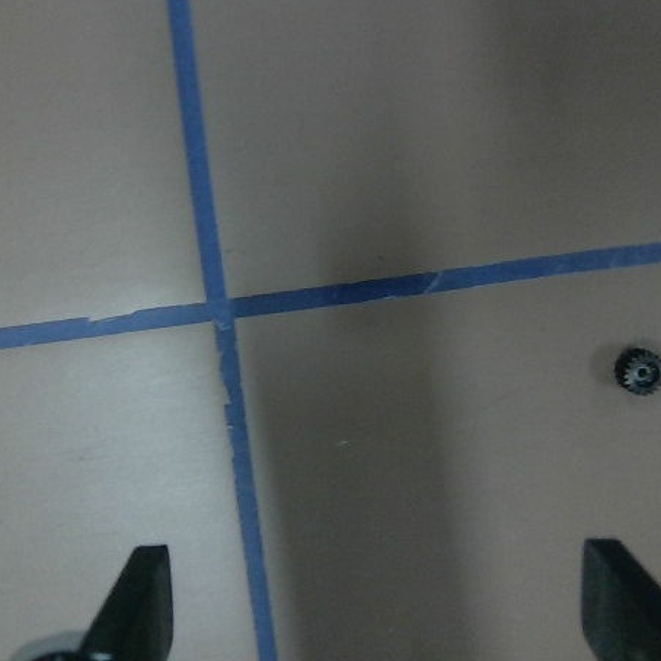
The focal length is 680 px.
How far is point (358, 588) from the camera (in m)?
0.349
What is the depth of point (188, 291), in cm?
32.4
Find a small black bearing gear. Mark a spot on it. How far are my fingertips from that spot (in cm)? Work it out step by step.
Where the fingertips would meet: pixel (372, 556), depth ≈ 16.0 cm
Small black bearing gear: pixel (641, 369), depth ≈ 32.9 cm
Forward = object depth - fingertip depth = 32.9 - 16.0 = 16.9 cm
Right of the fingertips ≈ 14.4 cm
Down from the fingertips ≈ -3.1 cm
Total distance = √(forward² + right² + down²) = √(16.9² + 14.4² + (-3.1)²) = 22.4 cm
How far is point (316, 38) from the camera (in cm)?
30.7
